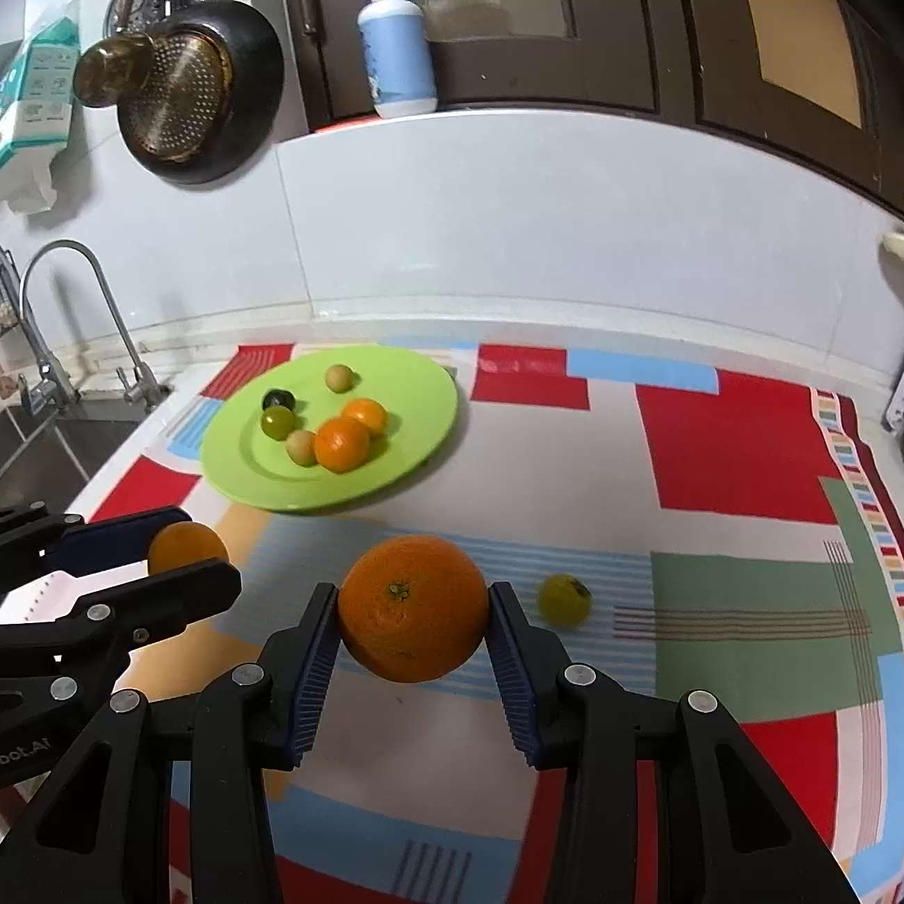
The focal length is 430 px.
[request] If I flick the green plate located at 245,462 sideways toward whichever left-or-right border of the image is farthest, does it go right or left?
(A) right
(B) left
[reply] (A) right
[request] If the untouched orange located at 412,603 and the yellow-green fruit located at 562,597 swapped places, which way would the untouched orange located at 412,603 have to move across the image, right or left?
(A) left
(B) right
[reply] (B) right
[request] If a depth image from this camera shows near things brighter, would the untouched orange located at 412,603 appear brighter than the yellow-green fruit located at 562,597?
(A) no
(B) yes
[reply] (B) yes
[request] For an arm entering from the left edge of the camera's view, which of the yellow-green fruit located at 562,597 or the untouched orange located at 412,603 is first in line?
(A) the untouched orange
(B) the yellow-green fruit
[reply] (A) the untouched orange
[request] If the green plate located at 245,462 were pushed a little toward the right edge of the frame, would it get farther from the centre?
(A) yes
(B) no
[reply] (B) no
